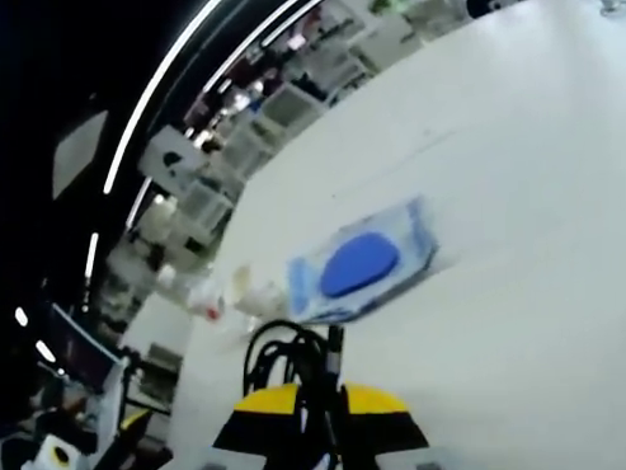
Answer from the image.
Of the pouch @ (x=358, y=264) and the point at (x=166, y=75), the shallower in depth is the pouch @ (x=358, y=264).
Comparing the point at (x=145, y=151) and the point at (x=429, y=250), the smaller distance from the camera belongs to the point at (x=429, y=250).
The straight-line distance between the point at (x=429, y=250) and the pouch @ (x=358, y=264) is 9.9 centimeters.
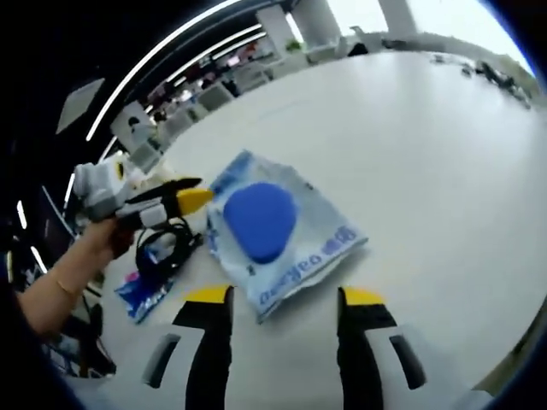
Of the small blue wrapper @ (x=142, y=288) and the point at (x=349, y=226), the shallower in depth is the point at (x=349, y=226).
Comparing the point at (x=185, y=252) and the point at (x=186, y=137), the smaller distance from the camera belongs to the point at (x=185, y=252).
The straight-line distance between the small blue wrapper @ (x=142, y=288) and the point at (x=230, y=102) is 94.0 centimeters.
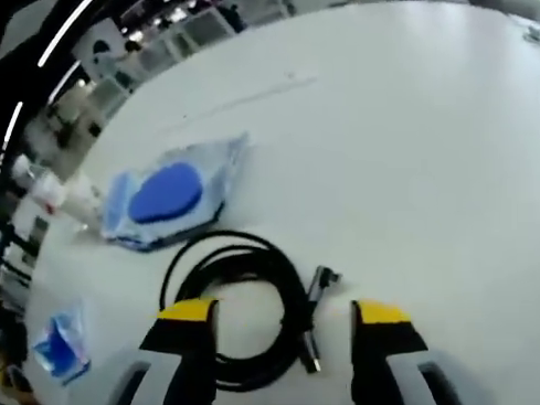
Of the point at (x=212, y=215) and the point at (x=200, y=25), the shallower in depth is the point at (x=212, y=215).
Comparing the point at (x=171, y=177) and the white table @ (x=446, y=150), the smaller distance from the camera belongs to the white table @ (x=446, y=150).
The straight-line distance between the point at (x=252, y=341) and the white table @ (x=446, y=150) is 22.0 centimeters.
